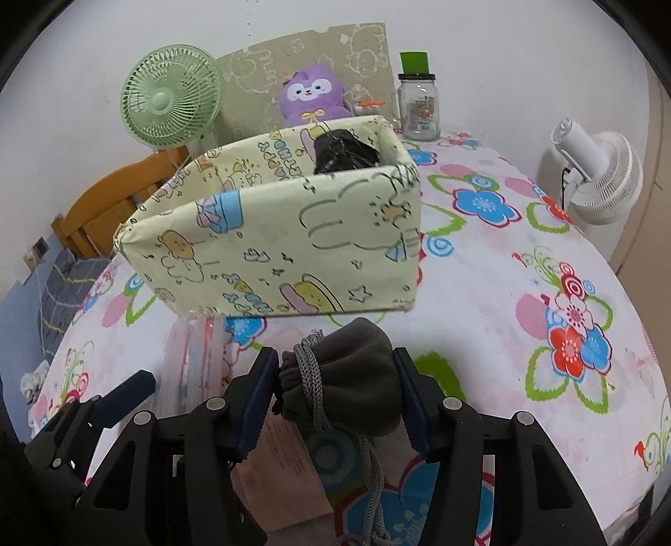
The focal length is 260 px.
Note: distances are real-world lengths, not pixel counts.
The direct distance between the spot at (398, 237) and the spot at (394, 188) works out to 28mm.
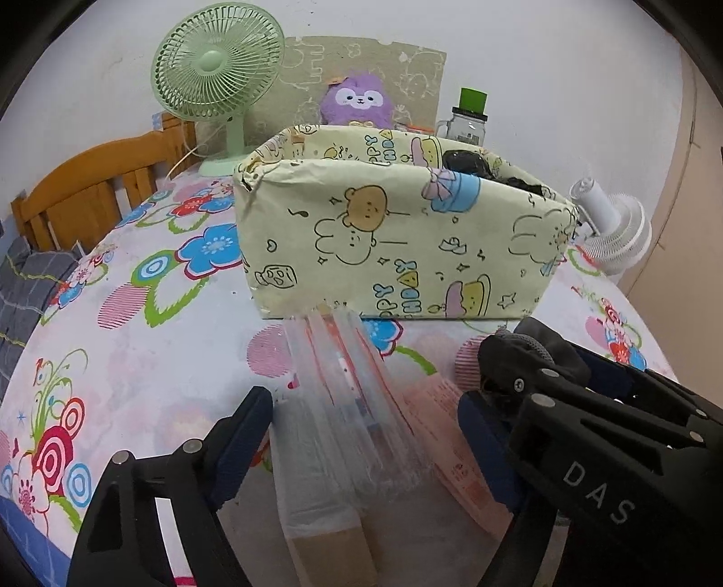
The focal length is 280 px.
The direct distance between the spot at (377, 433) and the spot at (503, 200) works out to 123mm.
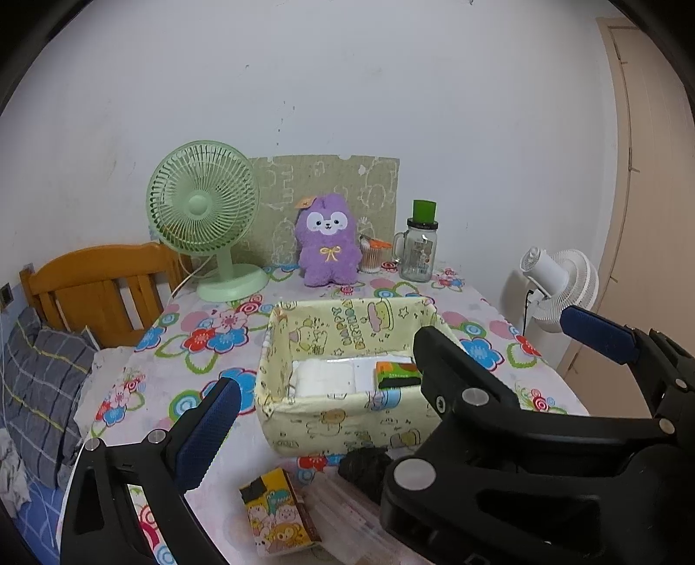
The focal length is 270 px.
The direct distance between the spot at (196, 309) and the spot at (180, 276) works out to 207mm.
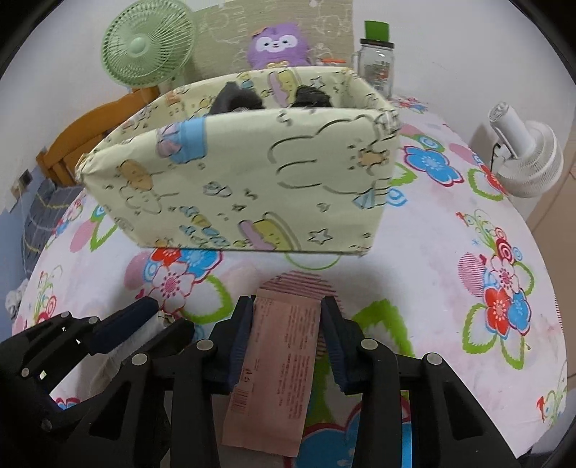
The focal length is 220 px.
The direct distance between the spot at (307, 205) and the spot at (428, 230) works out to 115mm.
